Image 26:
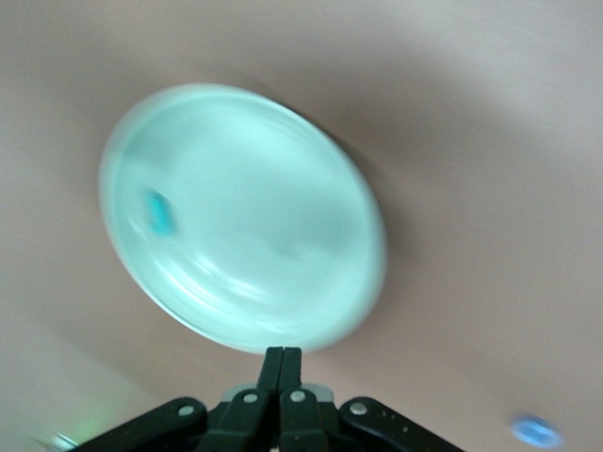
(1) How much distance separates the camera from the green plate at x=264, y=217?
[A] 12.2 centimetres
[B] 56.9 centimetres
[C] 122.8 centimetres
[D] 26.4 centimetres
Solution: D
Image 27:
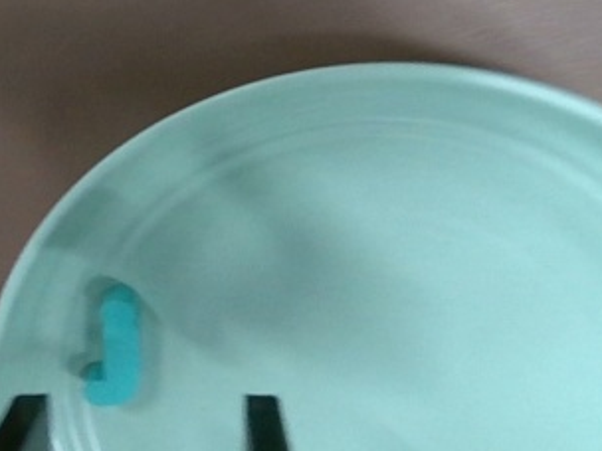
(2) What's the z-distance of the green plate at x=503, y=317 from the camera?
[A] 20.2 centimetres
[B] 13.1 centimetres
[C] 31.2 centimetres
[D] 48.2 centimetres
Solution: A
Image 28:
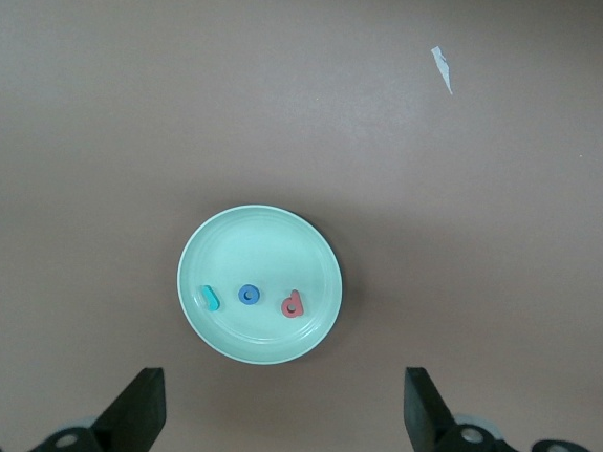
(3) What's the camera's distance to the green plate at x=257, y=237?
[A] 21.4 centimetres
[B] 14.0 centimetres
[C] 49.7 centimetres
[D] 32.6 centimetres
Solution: C
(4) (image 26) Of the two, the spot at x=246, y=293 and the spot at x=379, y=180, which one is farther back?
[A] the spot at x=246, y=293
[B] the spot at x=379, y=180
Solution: A
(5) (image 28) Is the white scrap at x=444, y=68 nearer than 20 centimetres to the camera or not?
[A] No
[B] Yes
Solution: A
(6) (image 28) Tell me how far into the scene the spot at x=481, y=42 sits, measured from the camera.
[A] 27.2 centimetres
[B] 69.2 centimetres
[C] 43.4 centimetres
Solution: C
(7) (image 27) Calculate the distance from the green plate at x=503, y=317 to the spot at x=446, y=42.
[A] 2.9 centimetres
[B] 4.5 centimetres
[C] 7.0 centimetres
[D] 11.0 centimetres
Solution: C
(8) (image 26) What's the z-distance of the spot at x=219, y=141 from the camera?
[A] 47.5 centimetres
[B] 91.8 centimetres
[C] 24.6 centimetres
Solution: C
